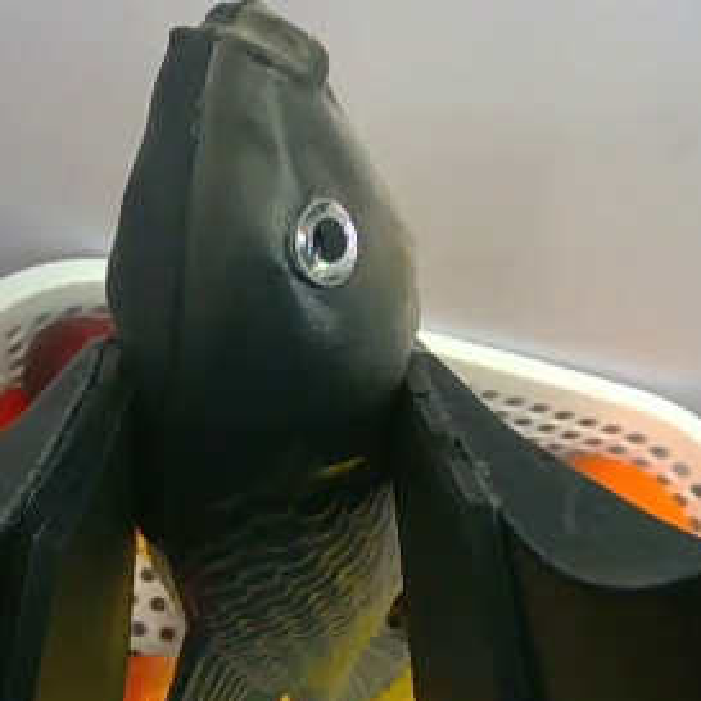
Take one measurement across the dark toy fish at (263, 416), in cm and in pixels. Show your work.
Real size ~ 3.2 cm
Endpoints: (138, 427), (393, 405)
Size in pixels = sqrt((393 - 138)**2 + (427 - 405)**2) = 256 px
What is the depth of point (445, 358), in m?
0.40
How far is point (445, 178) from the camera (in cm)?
31.3
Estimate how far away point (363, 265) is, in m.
0.12
